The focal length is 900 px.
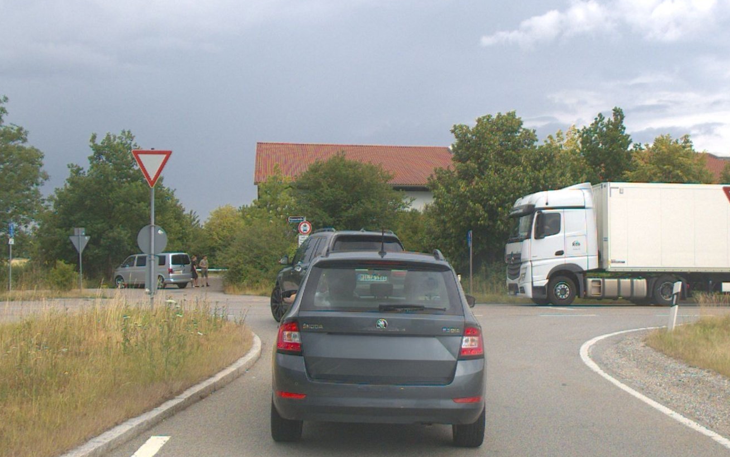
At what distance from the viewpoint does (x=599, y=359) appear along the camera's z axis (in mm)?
13111

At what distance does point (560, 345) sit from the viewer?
585 inches

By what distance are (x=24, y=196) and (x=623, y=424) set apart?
37062mm

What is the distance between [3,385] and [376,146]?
63.3m

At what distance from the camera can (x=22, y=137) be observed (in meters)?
40.8

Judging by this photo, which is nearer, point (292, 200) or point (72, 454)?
point (72, 454)

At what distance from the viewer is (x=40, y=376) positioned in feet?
28.8

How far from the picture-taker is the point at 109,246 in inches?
2113

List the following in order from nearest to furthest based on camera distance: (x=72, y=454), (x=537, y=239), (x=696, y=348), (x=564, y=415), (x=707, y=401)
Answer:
(x=72, y=454) < (x=564, y=415) < (x=707, y=401) < (x=696, y=348) < (x=537, y=239)

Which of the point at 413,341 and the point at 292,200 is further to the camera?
the point at 292,200

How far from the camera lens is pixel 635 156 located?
44.1 metres

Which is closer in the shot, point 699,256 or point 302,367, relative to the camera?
point 302,367

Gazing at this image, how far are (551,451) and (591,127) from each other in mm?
44996

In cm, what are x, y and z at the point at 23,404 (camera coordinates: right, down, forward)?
(-283, 139, 753)

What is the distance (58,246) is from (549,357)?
1814 inches

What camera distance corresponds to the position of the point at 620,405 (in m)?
9.18

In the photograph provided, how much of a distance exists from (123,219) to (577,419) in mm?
51696

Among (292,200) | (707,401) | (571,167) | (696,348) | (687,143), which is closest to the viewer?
(707,401)

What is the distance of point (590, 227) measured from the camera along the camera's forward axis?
30.1m

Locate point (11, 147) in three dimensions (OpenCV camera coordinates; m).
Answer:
(-15.20, -3.31, 39.27)

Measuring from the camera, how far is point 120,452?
21.4ft

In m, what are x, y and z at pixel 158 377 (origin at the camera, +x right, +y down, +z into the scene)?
(-2.02, 1.40, 8.88)

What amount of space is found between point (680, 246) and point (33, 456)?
2777 centimetres
